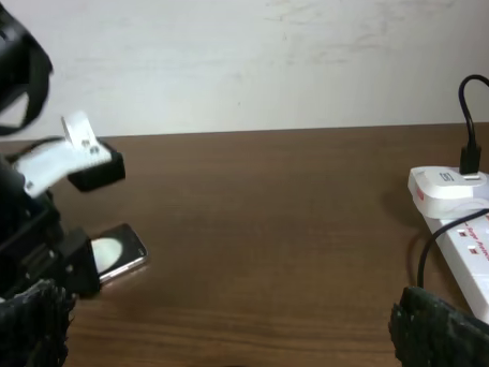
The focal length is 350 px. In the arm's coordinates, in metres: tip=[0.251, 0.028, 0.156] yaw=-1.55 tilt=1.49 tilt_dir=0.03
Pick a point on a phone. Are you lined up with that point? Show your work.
Phone: at (114, 251)
Going straight down, the gripper lands: below the picture
Offset right in the picture ~ -0.145 m
Offset up in the picture ~ 0.212 m
Picture right, in the arm's axes = (cos(yaw), sin(yaw)) = (cos(-1.55), sin(-1.55)) = (0.021, -1.000)
Picture up, in the arm's axes = (-sin(yaw), cos(yaw)) = (1.000, 0.021)
Move = offset right * picture right + offset up * picture up = -0.145 * (0.021, -1.000) + 0.212 * (1.000, 0.021) = (0.209, 0.149) m
New position = tip + move = (0.251, 0.028) + (0.209, 0.149) = (0.460, 0.177) m
Distance to move = sqrt(0.209**2 + 0.149**2) = 0.257 m
Lined up (within 0.02 m)? 0.257 >= 0.02, so no
